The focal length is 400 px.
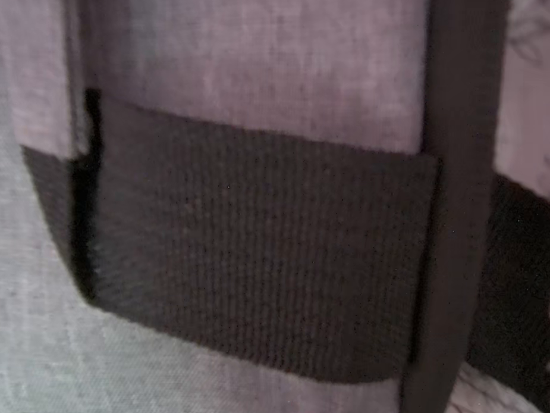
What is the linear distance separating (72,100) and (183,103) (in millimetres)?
18

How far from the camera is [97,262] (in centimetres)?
8.1

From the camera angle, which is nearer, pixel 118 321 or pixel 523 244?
pixel 523 244

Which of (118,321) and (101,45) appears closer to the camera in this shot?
(101,45)

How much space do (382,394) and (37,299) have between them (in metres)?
0.08

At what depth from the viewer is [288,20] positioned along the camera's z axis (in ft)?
0.21

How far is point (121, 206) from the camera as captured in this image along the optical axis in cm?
7.7

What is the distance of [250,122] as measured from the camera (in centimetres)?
7.1

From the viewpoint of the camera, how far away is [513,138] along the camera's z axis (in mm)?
65

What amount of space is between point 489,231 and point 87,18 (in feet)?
0.26

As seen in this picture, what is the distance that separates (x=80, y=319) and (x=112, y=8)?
64 millimetres

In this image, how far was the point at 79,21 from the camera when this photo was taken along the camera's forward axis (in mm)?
77

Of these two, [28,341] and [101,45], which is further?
[28,341]

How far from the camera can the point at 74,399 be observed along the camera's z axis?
0.363ft

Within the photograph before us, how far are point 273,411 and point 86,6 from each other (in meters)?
0.08

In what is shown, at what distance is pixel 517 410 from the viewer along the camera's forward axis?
7.3cm

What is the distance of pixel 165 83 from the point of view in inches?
2.97

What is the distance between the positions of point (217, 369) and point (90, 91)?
6.0 cm

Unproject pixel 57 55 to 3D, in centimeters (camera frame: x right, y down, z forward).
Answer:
(-3.4, -2.3, 7.5)

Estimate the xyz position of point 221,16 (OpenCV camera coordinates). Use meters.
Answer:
(-0.008, -0.028, 0.069)

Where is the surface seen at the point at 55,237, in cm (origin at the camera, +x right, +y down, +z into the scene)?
(-3.8, 0.6, 8.3)
